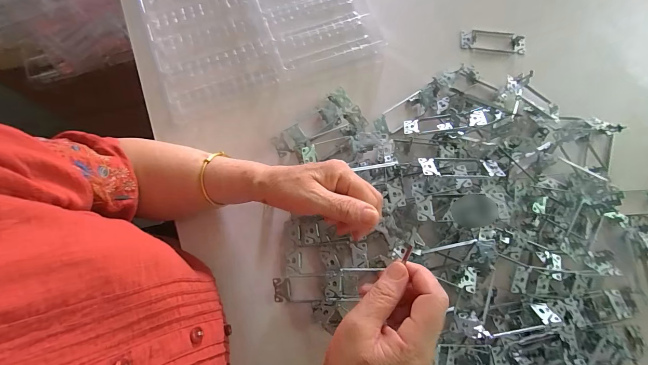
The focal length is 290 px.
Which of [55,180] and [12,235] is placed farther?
[55,180]

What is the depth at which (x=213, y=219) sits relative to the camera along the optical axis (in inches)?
15.62

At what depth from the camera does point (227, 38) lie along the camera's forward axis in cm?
47.6

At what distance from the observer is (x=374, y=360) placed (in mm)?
222

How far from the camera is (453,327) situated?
1.124ft

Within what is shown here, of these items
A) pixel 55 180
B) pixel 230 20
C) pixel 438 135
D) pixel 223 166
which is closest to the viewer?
pixel 55 180

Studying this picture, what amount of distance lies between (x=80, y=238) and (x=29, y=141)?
0.110m

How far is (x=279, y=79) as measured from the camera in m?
0.453

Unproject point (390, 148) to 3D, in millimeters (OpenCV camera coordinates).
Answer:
(92, -47, 408)

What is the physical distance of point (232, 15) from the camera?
48.5 centimetres

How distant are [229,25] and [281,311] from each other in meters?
0.449

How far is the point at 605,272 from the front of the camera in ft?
1.245

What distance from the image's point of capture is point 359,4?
1.617ft

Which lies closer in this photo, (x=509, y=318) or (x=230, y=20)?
(x=509, y=318)

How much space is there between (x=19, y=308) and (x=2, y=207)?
2.82 inches

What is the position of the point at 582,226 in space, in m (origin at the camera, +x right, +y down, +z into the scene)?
(0.362, 0.061, 0.410)

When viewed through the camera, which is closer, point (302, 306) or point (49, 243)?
point (49, 243)

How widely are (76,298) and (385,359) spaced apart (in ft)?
0.738

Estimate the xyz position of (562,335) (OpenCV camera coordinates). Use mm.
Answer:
(280, 179, 345)

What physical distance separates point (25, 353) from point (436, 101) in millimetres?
496

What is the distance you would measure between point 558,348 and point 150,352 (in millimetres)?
437

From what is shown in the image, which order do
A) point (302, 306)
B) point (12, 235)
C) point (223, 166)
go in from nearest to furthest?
1. point (12, 235)
2. point (223, 166)
3. point (302, 306)

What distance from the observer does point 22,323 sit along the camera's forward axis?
6.93 inches
